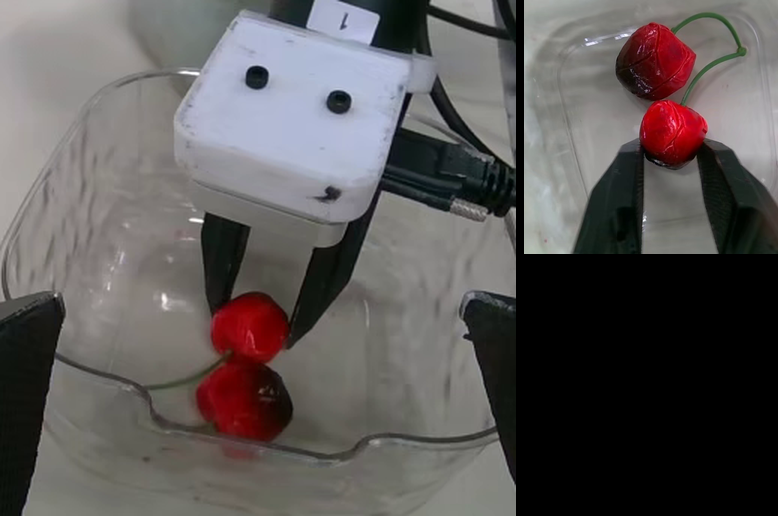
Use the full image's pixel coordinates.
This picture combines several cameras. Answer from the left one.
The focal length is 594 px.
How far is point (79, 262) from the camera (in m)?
0.257
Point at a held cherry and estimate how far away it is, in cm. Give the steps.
Location: (249, 323)
Opposite edges: (213, 317), (286, 333)
Apparent size = sqrt((286 - 213)^2 + (333 - 317)^2) = 75 px
Physical size ≈ 2.8 cm
Depth = focal length * physical size / apparent size = 594 * 2.8 / 75 = 22.2 cm
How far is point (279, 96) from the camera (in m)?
0.130
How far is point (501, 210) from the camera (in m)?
0.149
